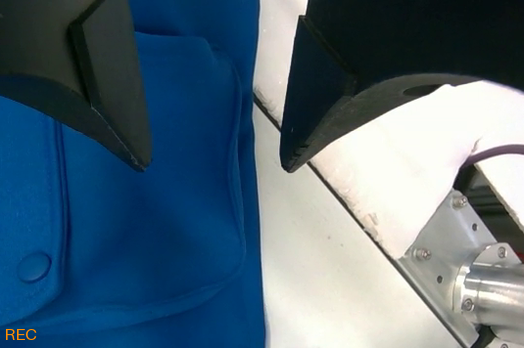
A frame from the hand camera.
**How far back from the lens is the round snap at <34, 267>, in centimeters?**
17.7 centimetres.

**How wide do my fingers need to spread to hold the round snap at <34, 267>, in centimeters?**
1.6 centimetres.

